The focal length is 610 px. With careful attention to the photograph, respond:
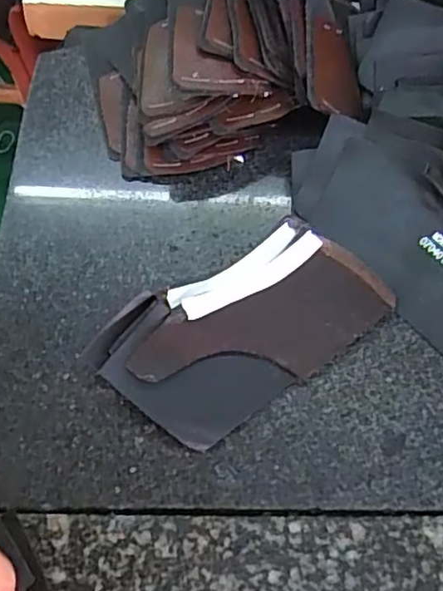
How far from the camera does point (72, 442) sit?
31.7 cm

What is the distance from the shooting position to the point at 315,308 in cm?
35.6

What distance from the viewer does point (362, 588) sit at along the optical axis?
292mm

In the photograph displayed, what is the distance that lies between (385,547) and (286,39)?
0.31 m

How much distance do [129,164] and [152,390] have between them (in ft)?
0.54

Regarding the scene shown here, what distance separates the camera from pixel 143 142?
1.342ft

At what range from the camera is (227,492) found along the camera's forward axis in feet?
1.02

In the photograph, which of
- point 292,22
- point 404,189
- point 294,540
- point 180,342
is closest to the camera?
point 294,540

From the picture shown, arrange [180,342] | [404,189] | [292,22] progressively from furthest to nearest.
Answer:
[292,22], [404,189], [180,342]

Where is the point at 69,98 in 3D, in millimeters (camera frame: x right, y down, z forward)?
(-112, -145, 437)

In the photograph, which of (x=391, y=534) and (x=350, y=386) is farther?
(x=350, y=386)

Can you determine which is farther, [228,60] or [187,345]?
[228,60]

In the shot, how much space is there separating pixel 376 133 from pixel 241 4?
140 mm

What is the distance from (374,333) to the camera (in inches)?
14.02

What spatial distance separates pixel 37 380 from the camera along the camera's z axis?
0.33m

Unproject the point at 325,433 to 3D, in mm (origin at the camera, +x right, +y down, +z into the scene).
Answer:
(54, 71, 328)

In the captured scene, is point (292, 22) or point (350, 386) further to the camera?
point (292, 22)

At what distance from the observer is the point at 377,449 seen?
32.5cm

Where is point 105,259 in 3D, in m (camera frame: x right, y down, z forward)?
(-0.071, -0.022, 0.372)

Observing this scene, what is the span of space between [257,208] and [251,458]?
15.8 centimetres

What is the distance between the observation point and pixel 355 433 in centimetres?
32.9

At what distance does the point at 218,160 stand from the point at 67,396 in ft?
0.60

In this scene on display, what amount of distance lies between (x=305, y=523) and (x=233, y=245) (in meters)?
0.16
